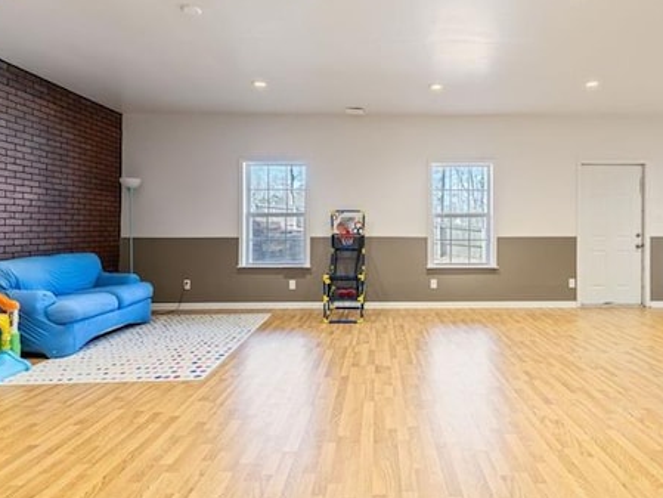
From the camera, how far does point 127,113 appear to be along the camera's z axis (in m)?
6.19

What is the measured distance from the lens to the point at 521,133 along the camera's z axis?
18.7ft

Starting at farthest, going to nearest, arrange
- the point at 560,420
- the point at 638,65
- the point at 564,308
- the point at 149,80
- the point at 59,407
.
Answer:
1. the point at 564,308
2. the point at 149,80
3. the point at 638,65
4. the point at 59,407
5. the point at 560,420

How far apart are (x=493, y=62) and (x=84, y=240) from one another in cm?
512

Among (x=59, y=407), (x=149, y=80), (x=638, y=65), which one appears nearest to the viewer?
(x=59, y=407)

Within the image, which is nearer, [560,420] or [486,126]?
[560,420]

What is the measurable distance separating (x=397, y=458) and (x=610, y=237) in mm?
5220

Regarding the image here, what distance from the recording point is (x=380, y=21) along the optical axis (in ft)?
10.2

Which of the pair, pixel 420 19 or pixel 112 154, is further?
pixel 112 154

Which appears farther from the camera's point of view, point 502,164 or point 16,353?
point 502,164

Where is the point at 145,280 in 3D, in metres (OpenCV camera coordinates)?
(-2.52, 0.41, 6.32)

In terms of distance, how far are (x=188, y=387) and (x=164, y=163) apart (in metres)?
3.94

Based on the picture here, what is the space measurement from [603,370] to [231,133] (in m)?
5.24

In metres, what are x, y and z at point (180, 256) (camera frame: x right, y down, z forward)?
(-2.04, 0.09, 6.26)

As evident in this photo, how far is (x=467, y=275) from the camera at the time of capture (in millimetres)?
5857

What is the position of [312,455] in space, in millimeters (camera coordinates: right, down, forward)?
(-79, 1002, 2173)

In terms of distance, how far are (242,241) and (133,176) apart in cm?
176

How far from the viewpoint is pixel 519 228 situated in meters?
5.77

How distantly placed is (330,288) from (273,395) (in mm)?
2619

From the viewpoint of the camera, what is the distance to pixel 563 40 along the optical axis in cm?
328

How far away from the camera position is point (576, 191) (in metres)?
5.64

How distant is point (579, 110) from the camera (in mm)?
5253

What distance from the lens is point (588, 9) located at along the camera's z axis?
9.09ft
